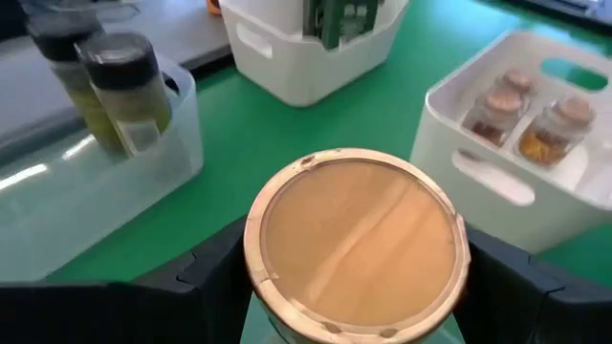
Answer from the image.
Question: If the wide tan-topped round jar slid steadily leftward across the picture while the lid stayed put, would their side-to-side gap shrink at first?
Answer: yes

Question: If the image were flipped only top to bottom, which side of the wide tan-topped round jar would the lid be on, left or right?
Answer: left

